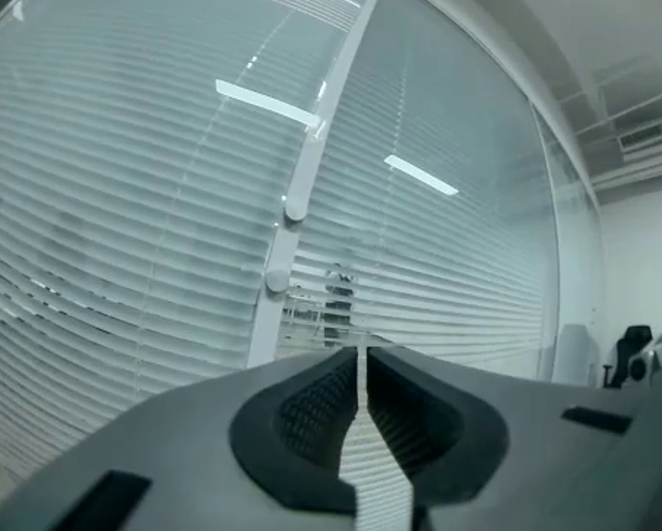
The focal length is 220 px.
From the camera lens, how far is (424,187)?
1.524 feet

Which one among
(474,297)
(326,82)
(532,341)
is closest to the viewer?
(326,82)

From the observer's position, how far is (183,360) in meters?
0.29

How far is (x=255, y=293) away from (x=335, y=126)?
1.144ft

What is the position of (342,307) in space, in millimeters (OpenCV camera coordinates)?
(20, 74, 382)

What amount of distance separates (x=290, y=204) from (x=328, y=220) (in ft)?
0.25

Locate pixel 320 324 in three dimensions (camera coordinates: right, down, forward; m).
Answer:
(-0.018, 0.097, 0.368)

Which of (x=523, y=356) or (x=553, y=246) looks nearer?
(x=523, y=356)

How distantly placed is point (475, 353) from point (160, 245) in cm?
70.4

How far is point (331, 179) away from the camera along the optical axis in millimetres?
387

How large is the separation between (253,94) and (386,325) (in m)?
0.51

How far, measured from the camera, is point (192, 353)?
11.82 inches

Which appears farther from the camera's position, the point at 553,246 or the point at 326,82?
the point at 553,246

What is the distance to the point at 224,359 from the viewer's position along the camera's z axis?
1.022 feet

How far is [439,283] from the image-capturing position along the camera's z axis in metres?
0.46

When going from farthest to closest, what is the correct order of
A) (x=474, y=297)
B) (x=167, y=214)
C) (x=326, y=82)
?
(x=474, y=297)
(x=326, y=82)
(x=167, y=214)

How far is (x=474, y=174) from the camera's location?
54.5 cm

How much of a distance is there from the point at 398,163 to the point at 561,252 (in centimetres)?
114.2

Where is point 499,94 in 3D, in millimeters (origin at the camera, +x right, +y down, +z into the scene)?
(837, -856, 715)

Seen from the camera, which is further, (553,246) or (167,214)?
(553,246)

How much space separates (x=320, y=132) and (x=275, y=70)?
0.19 meters

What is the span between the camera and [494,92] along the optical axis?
2.290 ft

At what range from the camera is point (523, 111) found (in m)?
0.82
